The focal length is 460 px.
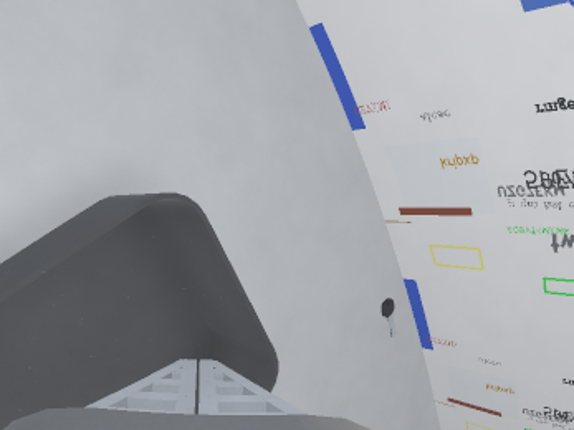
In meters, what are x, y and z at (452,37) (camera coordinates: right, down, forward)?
(0.169, -0.171, 0.411)

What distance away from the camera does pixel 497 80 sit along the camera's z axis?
15.91 inches

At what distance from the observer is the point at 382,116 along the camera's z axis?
52.6 centimetres

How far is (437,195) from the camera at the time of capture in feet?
1.748

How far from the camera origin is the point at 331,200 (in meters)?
0.419

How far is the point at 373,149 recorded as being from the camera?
0.565 metres

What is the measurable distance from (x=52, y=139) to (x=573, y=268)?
0.515 metres

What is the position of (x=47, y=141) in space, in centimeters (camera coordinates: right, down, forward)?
(-14.8, -4.6, 25.4)

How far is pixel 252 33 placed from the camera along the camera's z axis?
0.358 meters

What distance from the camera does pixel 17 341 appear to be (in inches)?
9.42

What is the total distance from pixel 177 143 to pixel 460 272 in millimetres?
414

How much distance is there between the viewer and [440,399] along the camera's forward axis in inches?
28.76

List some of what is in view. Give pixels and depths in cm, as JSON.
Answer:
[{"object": "key", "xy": [387, 315], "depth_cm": 47.8}, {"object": "bin", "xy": [53, 336], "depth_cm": 25.5}]
